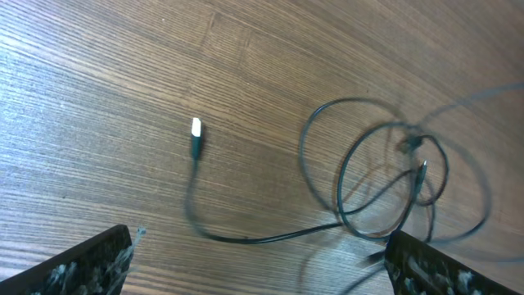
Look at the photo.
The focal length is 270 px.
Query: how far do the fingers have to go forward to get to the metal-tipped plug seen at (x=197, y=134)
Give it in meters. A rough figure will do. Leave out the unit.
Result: 0.14
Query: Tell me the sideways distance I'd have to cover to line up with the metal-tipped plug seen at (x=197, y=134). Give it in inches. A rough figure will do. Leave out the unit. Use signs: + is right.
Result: -2
